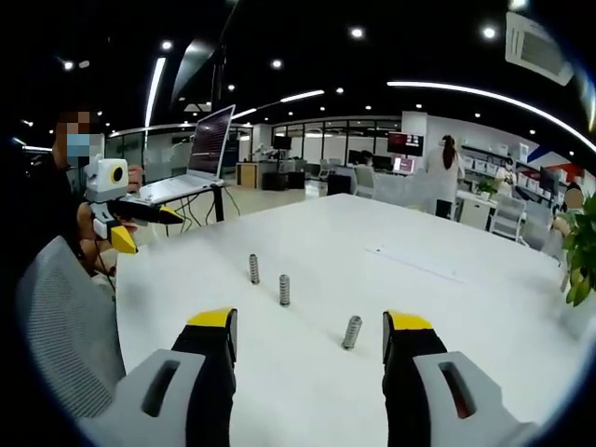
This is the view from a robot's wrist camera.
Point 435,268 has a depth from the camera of 410 millimetres.
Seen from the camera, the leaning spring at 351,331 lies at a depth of 212 millimetres.
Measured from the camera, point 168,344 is 187 millimetres away.
